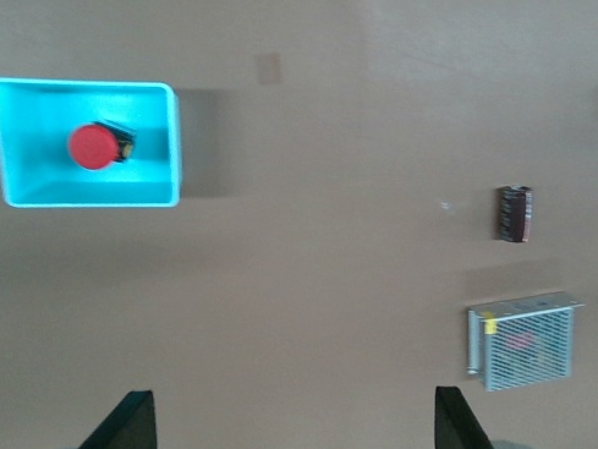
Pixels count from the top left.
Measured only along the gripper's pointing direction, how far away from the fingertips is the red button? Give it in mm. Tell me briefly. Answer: Close to 242 mm.
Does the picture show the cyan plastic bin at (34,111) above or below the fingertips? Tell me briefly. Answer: The cyan plastic bin at (34,111) appears above the fingertips in the picture.
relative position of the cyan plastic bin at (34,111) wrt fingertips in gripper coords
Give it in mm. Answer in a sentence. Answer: I'd say 265 mm left, 139 mm up and 288 mm forward.
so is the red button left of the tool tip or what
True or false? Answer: true
